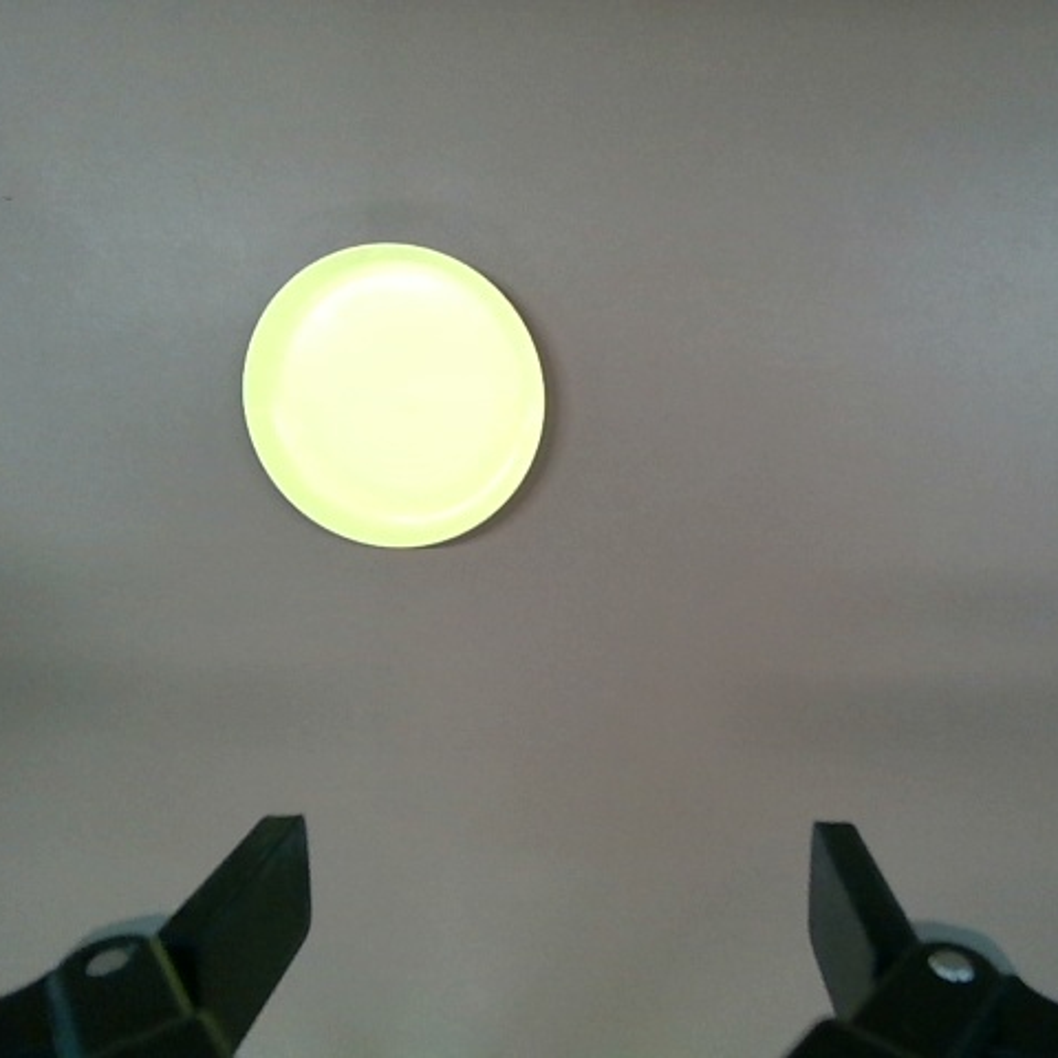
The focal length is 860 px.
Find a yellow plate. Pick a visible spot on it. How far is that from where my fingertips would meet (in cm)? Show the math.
Where the fingertips would meet: pixel (568, 843), depth ~ 16.4 cm
Yellow plate: pixel (395, 397), depth ~ 53.3 cm
Forward = object depth - fingertip depth = 53.3 - 16.4 = 36.9 cm
Right of the fingertips ~ -13.2 cm
Down from the fingertips ~ -14.4 cm
Distance = sqrt(forward**2 + right**2 + down**2) = sqrt(36.9**2 + (-13.2)**2 + (-14.4)**2) = 41.8 cm
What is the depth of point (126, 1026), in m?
0.095
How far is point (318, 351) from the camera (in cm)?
52.7
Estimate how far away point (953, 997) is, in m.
0.099
